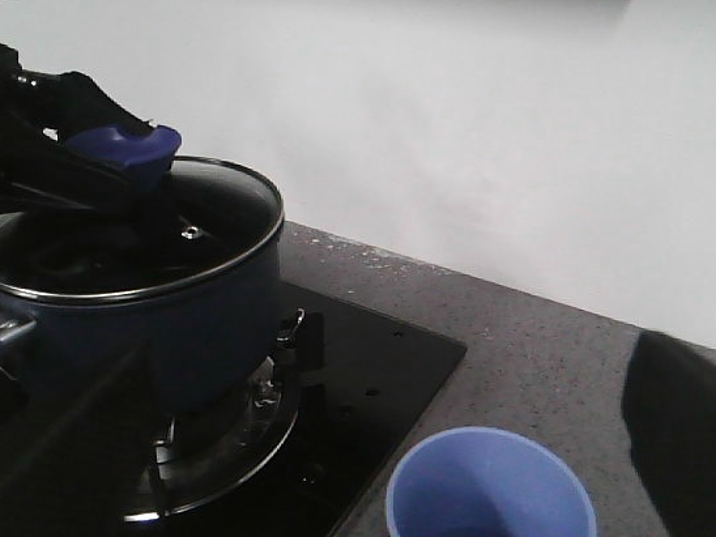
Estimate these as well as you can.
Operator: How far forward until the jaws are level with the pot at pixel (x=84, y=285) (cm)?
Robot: About 18.4cm.
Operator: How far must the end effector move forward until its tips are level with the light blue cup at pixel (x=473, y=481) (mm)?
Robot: About 137mm.
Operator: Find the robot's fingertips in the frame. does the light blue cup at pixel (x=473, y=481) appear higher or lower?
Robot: Lower.
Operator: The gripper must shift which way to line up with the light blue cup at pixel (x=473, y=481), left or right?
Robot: Right.
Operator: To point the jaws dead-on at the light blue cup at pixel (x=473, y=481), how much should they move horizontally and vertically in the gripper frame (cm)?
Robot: 3.8cm to the right and 15.3cm down.
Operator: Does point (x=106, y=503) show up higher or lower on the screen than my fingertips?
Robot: Lower.
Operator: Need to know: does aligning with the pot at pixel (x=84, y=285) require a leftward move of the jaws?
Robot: Yes.
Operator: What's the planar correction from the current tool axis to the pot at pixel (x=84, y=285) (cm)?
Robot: 14.9cm to the left and 7.3cm down.
